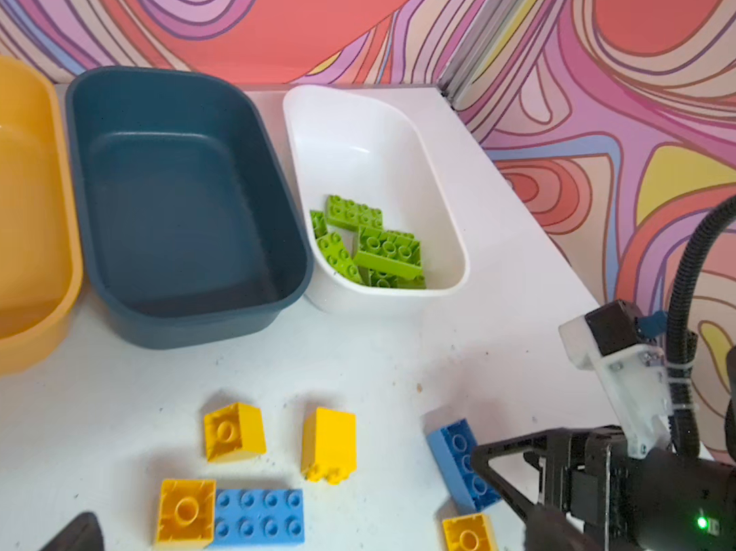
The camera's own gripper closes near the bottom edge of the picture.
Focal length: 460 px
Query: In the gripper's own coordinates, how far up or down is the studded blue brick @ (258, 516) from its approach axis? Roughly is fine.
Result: It's 18 cm down.
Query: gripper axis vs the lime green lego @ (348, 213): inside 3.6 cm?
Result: nope
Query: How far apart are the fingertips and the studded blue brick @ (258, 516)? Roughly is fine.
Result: Close to 23 cm.
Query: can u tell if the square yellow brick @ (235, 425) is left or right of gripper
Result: For the square yellow brick @ (235, 425), it's left.
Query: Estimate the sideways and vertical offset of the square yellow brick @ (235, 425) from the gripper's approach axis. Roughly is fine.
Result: Move 5 cm left and 14 cm down.
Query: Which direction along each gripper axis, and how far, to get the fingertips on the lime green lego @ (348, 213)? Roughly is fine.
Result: It's 5 cm right, 7 cm down and 40 cm forward.
